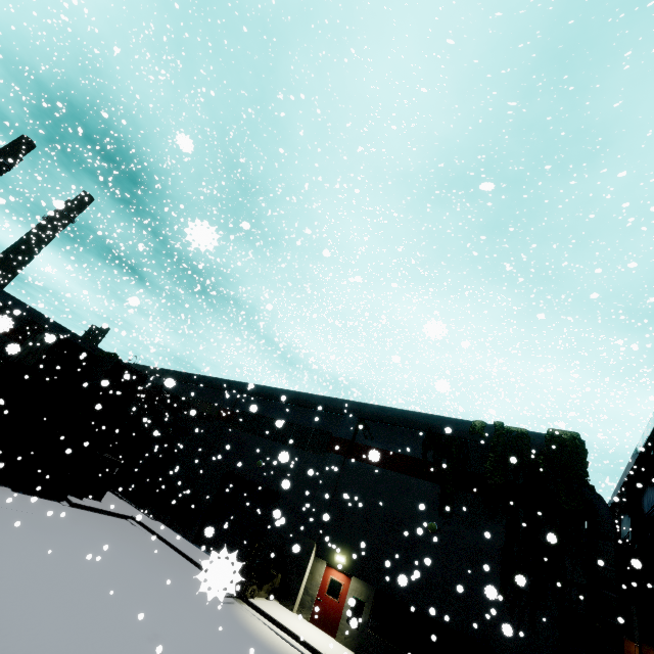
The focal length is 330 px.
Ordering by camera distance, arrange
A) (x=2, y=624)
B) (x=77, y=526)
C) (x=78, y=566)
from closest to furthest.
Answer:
(x=2, y=624)
(x=78, y=566)
(x=77, y=526)

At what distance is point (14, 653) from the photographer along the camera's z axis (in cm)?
657

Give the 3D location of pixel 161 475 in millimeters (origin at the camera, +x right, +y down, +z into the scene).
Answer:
(-12948, 11666, 25656)

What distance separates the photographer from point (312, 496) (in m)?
18.7

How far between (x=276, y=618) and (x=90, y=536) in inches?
357

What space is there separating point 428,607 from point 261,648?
22.6ft

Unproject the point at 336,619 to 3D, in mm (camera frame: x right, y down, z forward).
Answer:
(439, 13234, 14781)

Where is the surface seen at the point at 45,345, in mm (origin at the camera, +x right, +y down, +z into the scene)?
(-18941, 1272, 22000)

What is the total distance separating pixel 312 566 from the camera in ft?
54.2

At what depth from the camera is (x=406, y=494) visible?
54.2ft

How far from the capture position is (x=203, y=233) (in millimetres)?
1815

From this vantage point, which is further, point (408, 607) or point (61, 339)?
point (61, 339)

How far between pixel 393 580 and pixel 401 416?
7640 mm

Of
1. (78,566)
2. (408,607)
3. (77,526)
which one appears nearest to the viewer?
(78,566)

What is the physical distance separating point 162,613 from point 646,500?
105 ft

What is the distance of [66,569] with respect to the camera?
35.7ft

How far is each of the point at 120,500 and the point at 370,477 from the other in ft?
62.4

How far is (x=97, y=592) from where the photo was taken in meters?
10.3

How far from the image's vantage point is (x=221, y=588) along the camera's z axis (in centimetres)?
128

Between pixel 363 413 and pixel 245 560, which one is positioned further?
pixel 363 413

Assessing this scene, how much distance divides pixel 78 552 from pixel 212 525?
9489 mm

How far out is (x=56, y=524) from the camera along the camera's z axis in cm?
1450

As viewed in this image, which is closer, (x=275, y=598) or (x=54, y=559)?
(x=54, y=559)
